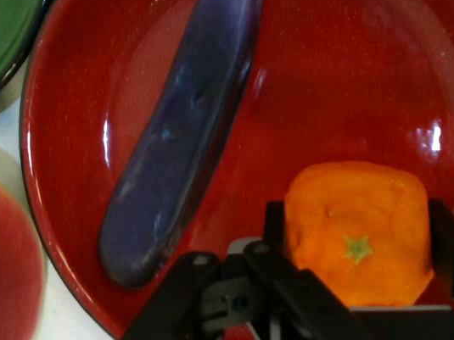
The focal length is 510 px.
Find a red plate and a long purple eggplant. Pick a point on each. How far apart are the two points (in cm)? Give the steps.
Red plate: at (392, 59), depth ≈ 25.9 cm
Long purple eggplant: at (159, 192), depth ≈ 24.4 cm
Gap across the image ≈ 13.2 cm
Depth gap = 25.9 − 24.4 = 1.5 cm
Distance = √(gap across the image² + depth gap²) = √(13.2² + 1.5²) = 13.3 cm
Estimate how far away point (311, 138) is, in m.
0.27
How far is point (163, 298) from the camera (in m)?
0.12
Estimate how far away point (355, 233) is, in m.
0.16
